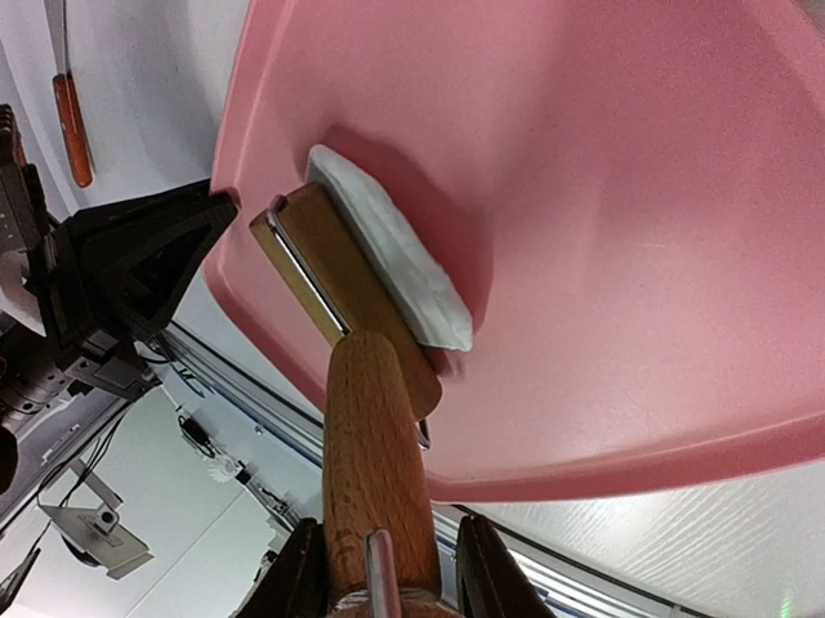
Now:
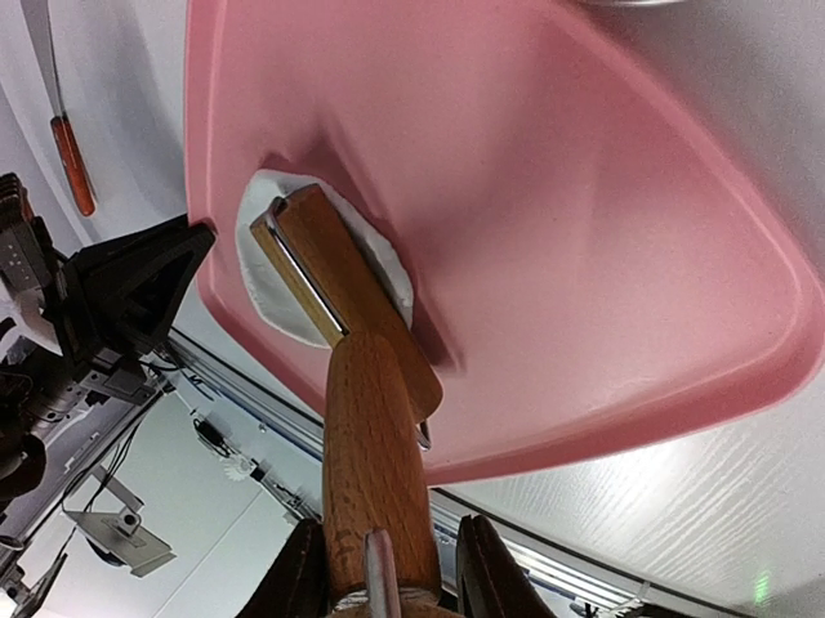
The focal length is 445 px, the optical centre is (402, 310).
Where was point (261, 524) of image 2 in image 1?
[241, 527]
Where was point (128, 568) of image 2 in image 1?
[104, 569]
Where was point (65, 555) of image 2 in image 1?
[38, 550]
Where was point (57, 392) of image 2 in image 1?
[36, 379]
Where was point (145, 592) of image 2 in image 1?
[119, 594]
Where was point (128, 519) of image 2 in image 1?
[105, 516]
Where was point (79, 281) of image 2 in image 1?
[72, 248]
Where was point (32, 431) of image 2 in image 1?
[4, 423]
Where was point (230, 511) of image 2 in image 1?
[209, 513]
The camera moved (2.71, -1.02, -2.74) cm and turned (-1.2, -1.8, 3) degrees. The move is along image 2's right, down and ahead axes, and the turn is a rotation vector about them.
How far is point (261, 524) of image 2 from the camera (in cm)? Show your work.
Same point in image 1: (241, 527)
Lens distortion: too large to triangulate
Depth by eye ≈ 180.1 cm
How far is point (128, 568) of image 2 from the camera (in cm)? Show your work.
Same point in image 1: (104, 569)
Lens distortion: too large to triangulate
Depth by eye ≈ 60.5 cm
